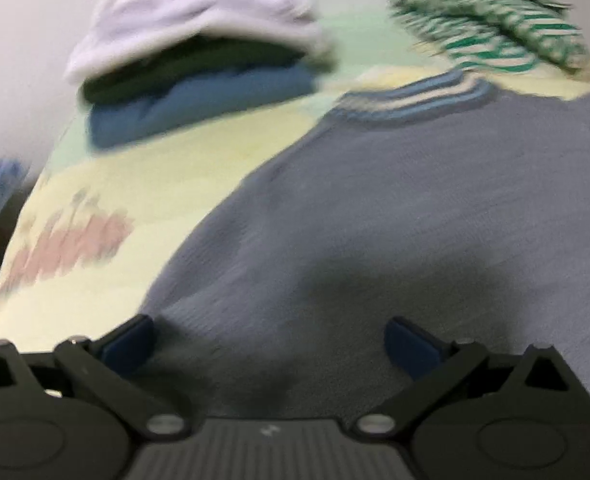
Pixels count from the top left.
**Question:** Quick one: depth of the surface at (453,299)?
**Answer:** 155 mm

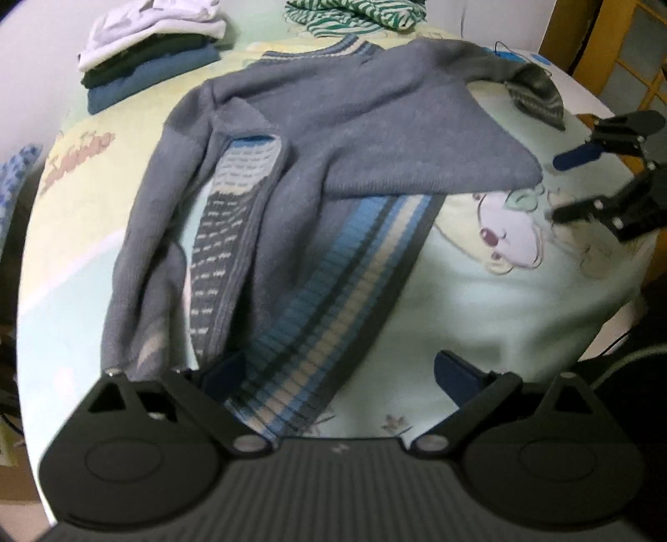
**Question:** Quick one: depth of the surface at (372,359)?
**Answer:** 177 mm

